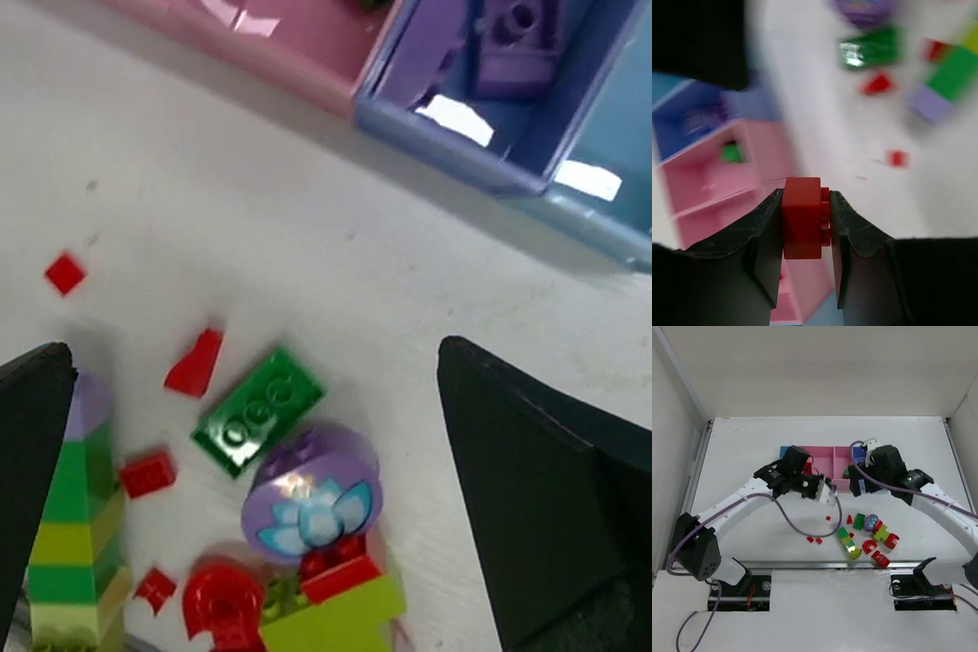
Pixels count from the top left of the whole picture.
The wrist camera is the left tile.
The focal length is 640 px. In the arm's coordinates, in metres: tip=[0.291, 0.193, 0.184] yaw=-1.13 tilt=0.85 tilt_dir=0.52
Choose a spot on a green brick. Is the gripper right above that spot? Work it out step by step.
Green brick: pixel (258, 412)
Going straight down, the gripper lands at: (299, 301)
Error right in the image ≈ -0.020 m
Error up in the image ≈ -0.054 m
Image right, in the arm's axes = (cos(yaw), sin(yaw)) = (cos(-1.13), sin(-1.13)) = (0.427, -0.904)
Image up, in the arm's axes = (-sin(yaw), cos(yaw)) = (0.904, 0.427)
Move = error right · image right + error up · image up = -0.020 · (0.427, -0.904) + (-0.054) · (0.904, 0.427) = (-0.057, -0.005) m
Target = tip + move = (0.291, 0.193) + (-0.057, -0.005) = (0.234, 0.188) m
Distance to move = √((-0.057)² + (-0.005)²) = 0.057 m
Lined up (within 0.02 m)? 0.057 ≥ 0.02, so no
